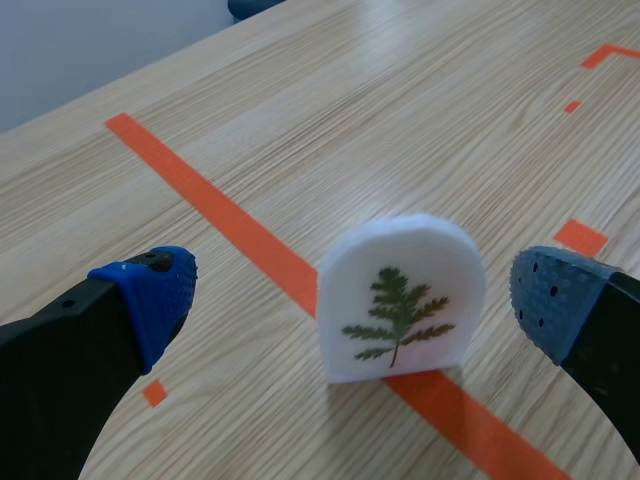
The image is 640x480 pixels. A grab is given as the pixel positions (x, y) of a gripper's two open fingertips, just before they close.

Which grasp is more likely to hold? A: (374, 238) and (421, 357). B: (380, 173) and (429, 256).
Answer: A

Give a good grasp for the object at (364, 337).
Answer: [[316, 350], [466, 229]]

